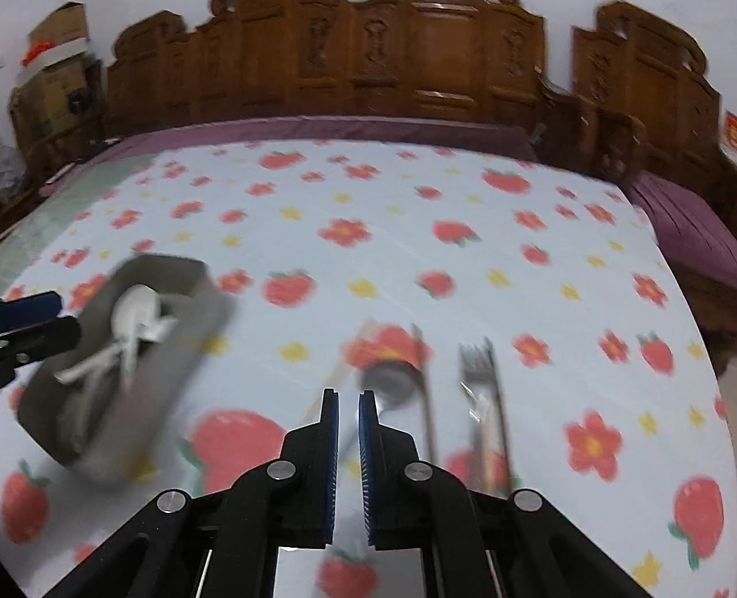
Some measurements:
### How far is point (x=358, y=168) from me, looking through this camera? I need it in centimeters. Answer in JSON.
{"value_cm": 53.3}

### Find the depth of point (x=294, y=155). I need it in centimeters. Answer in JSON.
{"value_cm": 59.2}

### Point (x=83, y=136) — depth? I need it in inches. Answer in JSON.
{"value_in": 49.5}

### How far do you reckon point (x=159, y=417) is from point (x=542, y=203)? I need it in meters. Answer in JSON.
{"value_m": 0.532}

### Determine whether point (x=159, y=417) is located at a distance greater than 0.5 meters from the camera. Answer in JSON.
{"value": false}

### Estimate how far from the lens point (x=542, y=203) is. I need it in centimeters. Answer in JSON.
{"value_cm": 46.2}

